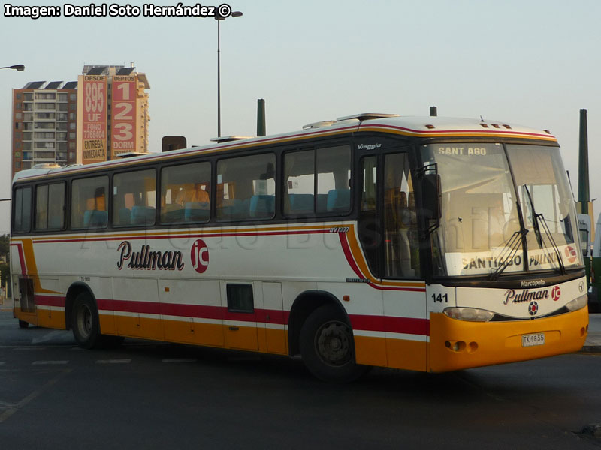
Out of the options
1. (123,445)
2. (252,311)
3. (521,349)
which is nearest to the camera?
(123,445)

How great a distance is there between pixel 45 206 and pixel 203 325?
5.48 metres

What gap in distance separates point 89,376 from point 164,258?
2463mm

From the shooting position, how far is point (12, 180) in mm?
18656

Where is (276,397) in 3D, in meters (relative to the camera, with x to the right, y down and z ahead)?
(-0.27, 1.98, 10.24)

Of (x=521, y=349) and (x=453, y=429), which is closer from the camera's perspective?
(x=453, y=429)

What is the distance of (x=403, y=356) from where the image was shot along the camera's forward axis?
33.0ft

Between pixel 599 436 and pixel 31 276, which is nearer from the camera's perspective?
pixel 599 436

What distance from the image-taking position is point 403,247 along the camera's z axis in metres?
10.2

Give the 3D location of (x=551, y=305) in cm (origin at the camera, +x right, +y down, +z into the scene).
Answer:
(285, 92, 1016)

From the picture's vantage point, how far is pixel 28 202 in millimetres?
17859

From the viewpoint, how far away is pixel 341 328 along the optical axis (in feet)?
36.6

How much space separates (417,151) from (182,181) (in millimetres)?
4949

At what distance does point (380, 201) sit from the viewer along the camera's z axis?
10477mm

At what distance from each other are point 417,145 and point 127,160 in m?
6.73

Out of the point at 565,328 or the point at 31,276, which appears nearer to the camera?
the point at 565,328

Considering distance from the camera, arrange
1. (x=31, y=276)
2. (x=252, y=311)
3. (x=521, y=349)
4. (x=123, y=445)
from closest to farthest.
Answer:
1. (x=123, y=445)
2. (x=521, y=349)
3. (x=252, y=311)
4. (x=31, y=276)

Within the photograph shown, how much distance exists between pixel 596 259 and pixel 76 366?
11889 mm

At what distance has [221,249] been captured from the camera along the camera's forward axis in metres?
13.0

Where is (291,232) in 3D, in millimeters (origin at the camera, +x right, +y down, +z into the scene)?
(-113, 103, 11695)

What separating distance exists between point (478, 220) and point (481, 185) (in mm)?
426

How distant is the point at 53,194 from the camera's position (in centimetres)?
1708

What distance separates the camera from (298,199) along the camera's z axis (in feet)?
38.3
